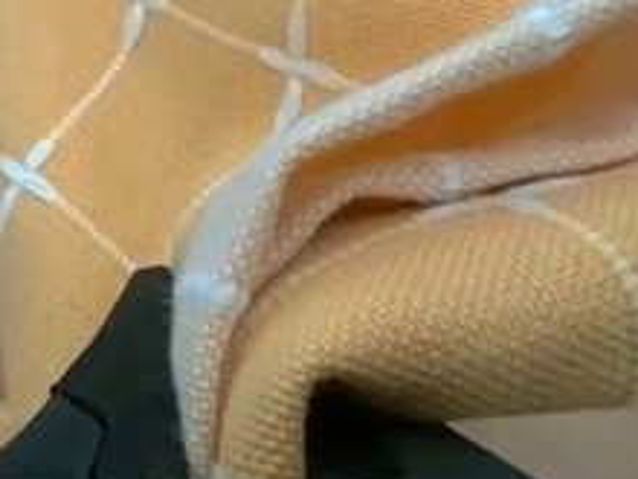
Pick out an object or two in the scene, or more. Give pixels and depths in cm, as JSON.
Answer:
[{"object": "towel", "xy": [245, 390], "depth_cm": 7.7}]

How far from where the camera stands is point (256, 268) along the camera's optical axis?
86mm

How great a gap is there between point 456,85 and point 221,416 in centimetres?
3.8

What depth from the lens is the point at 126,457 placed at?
0.209 ft

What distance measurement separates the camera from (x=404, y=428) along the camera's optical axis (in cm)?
7.4

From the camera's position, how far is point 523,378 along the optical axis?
0.263ft

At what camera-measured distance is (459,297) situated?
8.1 centimetres

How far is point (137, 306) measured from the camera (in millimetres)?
93

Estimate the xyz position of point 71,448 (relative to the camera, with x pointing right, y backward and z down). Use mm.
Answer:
(-17, -64, 15)

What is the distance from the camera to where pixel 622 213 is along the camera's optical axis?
8.6 cm

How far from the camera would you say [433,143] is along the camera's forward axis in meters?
0.093

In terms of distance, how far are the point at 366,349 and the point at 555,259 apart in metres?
0.017

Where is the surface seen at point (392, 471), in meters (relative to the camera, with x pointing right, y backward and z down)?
(0.004, -0.066, 0.015)
